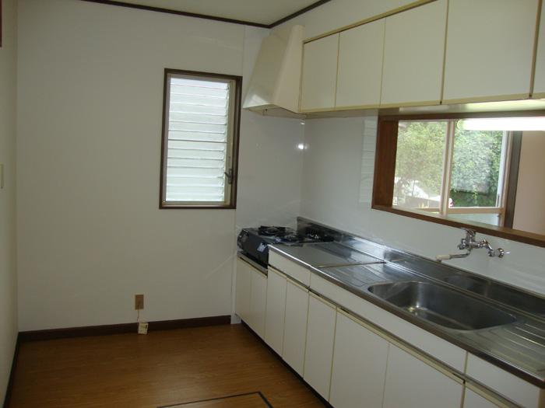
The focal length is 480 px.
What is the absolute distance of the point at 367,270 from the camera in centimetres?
290

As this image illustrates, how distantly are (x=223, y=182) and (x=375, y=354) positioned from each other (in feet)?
7.27

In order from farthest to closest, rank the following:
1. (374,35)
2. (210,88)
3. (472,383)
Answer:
(210,88)
(374,35)
(472,383)

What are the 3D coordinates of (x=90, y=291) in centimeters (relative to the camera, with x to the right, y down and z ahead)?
(-144, 69, 383)

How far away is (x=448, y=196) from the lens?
4812 millimetres

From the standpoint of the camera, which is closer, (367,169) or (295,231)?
(367,169)

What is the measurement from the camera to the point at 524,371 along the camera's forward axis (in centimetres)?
162

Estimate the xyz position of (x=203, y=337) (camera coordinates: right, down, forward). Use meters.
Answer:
(-0.56, 1.09, 3.96)

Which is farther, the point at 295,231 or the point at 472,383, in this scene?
the point at 295,231

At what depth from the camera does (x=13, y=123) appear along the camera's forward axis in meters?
3.26

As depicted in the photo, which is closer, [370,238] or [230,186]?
[370,238]

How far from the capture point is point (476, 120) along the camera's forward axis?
102 inches

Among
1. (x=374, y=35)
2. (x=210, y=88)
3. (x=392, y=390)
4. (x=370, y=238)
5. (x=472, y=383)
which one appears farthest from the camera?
(x=210, y=88)

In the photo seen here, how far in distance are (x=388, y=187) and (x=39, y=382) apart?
2.63 metres

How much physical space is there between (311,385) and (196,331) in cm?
142

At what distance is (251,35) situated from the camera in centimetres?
402

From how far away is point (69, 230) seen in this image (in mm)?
3705

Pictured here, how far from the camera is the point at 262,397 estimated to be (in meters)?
3.04

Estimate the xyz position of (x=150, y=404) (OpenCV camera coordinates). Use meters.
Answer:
(-0.74, 1.21, 2.92)

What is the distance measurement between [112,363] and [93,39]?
2.37m

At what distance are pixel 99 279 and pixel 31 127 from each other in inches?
49.7

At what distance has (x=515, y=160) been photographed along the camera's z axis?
4691mm

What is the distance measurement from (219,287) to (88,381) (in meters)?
1.36
